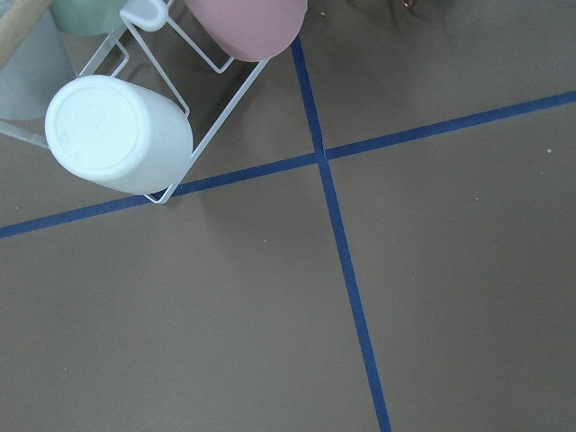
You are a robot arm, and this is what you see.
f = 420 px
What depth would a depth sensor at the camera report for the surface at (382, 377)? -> ~377 mm
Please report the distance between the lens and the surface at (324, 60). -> ~386 mm
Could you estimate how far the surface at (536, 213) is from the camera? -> ~374 mm
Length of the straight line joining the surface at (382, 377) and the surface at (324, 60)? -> ~294 mm
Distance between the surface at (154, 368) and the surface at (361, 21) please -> ~373 mm
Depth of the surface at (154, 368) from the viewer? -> ~387 mm
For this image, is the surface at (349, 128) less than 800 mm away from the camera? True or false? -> True
